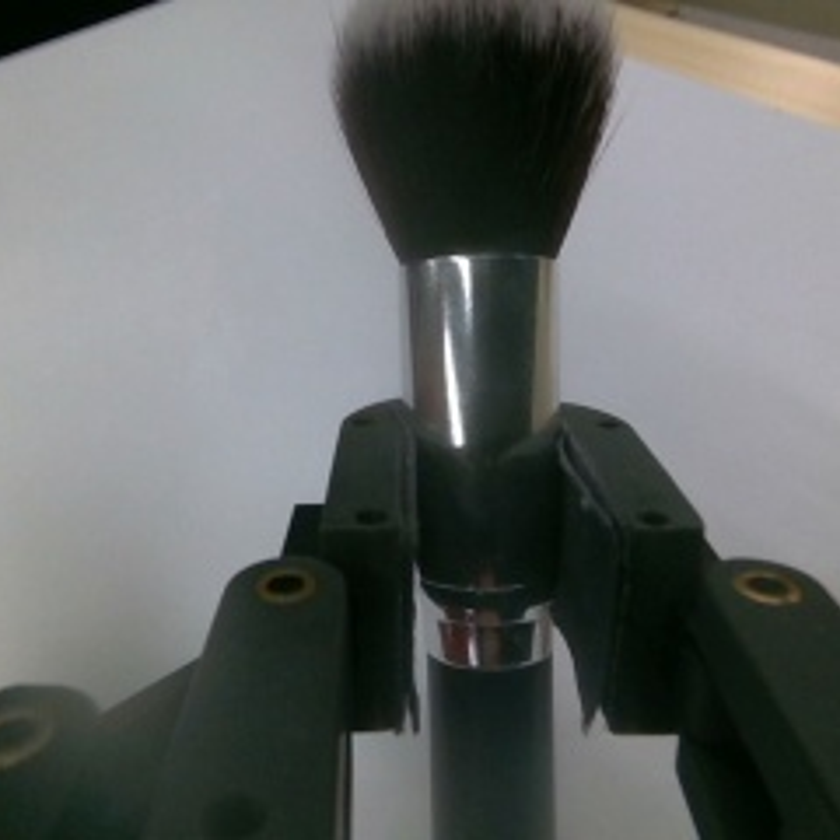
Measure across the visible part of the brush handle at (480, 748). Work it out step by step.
Physical span: about 1.3 cm
Opposite edges: (433, 750), (552, 747)
Apparent span = sqrt((552 - 433)^2 + (750 - 747)^2) = 119 px
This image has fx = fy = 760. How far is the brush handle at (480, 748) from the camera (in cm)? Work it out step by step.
Distance from the camera = focal length * physical span / apparent span = 760 * 1.3 / 119 = 8.3 cm
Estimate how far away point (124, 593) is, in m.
0.20
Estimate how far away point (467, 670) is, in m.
0.08
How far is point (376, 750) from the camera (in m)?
0.17
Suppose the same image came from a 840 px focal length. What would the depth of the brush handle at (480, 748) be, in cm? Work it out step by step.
Distance from the camera = focal length * physical span / apparent span = 840 * 1.3 / 119 = 9.2 cm
